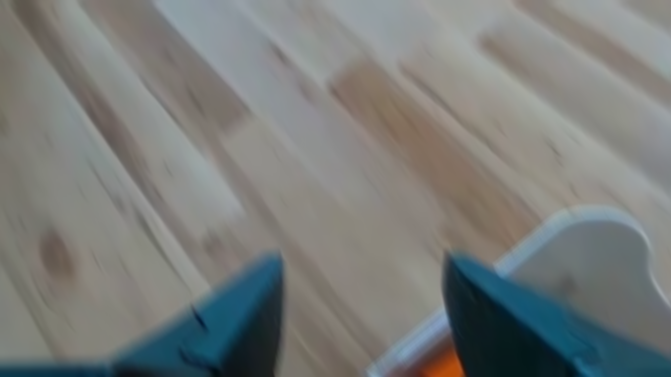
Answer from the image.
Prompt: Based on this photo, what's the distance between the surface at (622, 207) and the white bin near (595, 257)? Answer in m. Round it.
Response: 0.07

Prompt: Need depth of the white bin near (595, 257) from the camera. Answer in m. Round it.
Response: 0.19

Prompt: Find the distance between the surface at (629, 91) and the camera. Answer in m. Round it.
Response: 0.27

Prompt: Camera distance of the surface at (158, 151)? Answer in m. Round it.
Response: 0.29

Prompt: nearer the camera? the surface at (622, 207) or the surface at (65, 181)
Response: surface at (622, 207)

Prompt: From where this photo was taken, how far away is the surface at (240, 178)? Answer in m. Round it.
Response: 0.28

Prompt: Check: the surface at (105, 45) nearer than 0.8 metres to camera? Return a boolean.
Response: True

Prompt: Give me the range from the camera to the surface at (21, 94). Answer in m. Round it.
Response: 0.33

